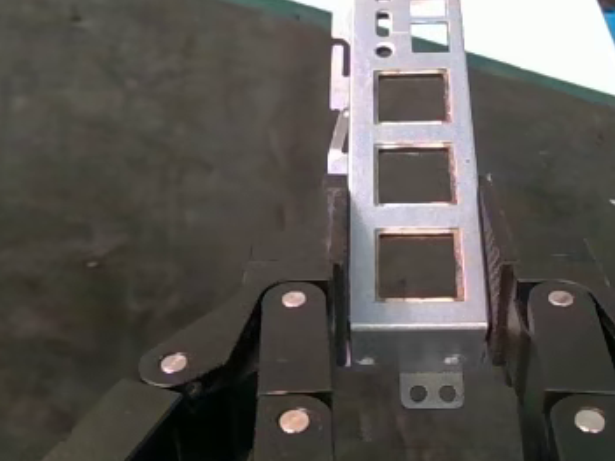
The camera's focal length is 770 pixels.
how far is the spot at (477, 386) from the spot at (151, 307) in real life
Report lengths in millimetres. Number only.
95

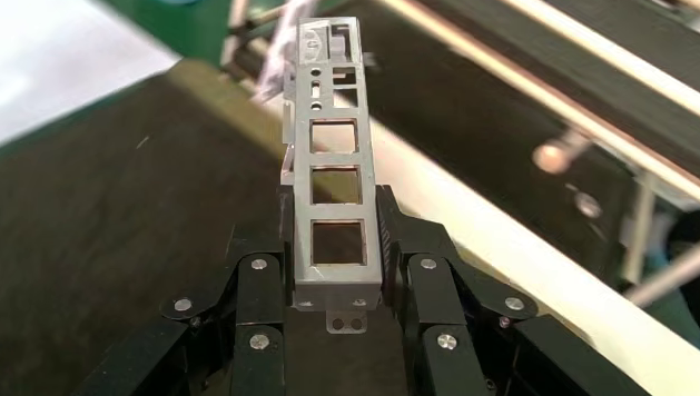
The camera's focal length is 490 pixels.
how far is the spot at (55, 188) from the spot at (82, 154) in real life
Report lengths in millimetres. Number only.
38

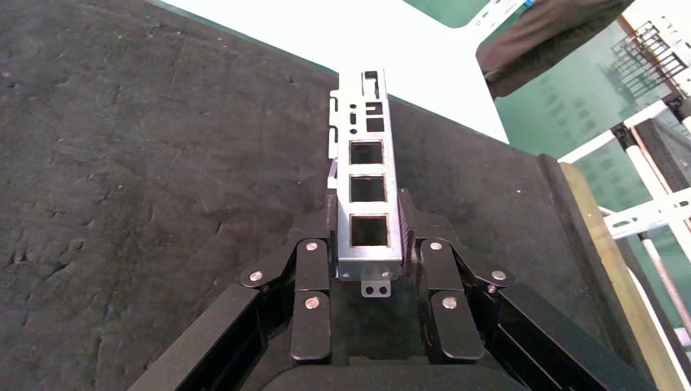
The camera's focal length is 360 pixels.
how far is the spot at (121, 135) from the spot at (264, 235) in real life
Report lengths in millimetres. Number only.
72

